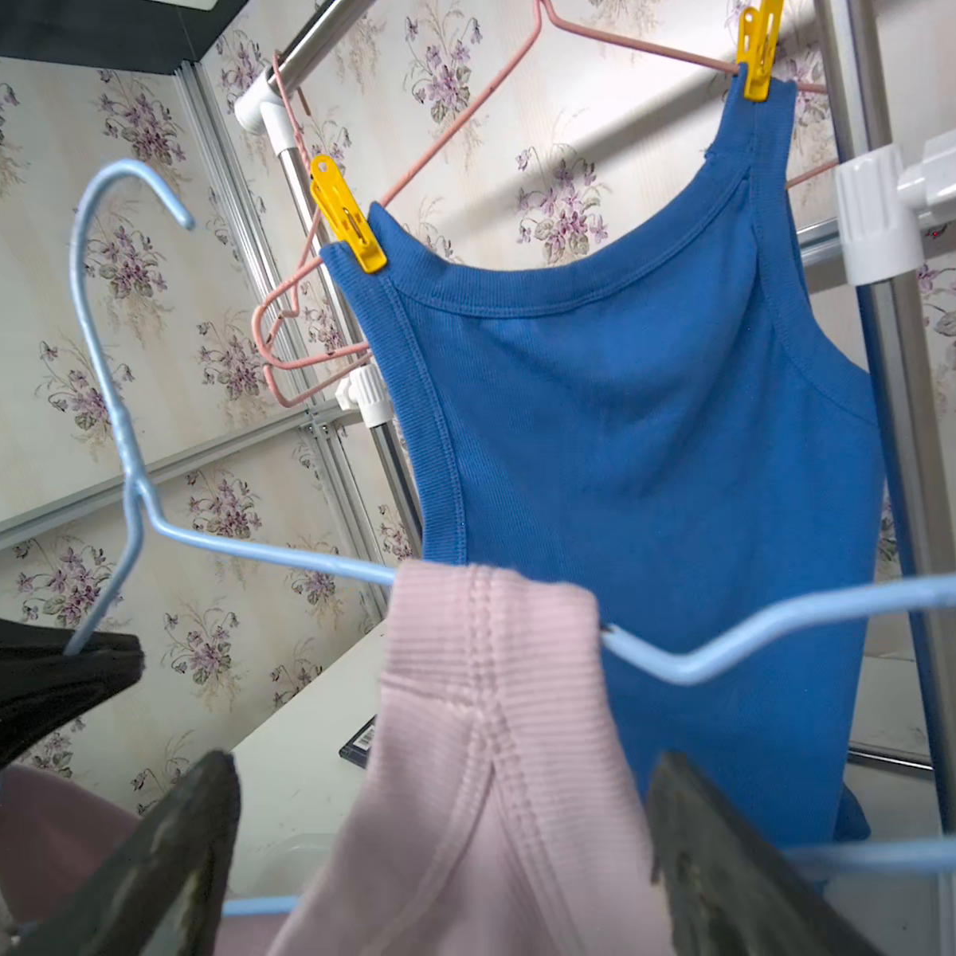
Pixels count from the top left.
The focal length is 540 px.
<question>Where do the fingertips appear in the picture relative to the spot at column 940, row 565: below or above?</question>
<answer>Below.</answer>
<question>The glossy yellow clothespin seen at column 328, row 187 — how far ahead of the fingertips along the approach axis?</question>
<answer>Approx. 22.9cm.</answer>
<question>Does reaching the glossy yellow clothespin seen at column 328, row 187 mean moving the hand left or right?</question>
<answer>Left.</answer>
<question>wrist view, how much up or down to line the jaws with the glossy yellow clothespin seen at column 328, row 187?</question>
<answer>8.8cm up.</answer>
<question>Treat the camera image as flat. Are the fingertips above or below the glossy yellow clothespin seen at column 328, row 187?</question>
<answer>Below.</answer>
